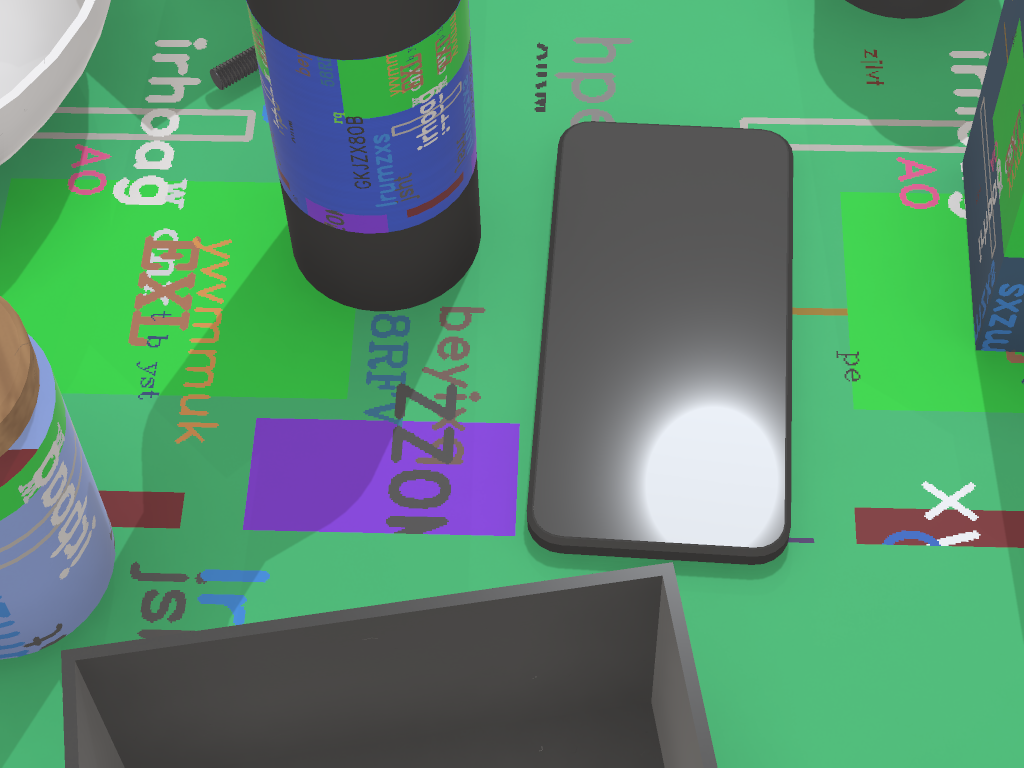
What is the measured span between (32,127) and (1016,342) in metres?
0.30

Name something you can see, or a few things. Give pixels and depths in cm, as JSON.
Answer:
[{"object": "phone", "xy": [666, 346], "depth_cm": 61.4}]

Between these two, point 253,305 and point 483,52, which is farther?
point 483,52

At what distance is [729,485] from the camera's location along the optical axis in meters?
0.59

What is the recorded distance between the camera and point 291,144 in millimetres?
578

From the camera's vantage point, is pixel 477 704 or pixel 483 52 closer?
pixel 477 704

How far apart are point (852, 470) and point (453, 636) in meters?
0.15

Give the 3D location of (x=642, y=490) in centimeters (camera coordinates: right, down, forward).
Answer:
(3.7, 3.0, 58.7)

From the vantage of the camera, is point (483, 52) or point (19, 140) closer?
point (19, 140)

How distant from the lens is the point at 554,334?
2.025 feet

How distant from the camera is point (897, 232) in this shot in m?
0.65

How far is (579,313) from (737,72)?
0.12 meters

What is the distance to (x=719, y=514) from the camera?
22.94 inches

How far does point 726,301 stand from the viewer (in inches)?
24.51

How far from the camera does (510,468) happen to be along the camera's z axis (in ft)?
1.98

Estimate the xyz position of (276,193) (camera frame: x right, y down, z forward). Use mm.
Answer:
(-76, -61, 659)

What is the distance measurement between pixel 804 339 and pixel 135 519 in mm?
207

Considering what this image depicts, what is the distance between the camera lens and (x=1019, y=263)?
0.58 m
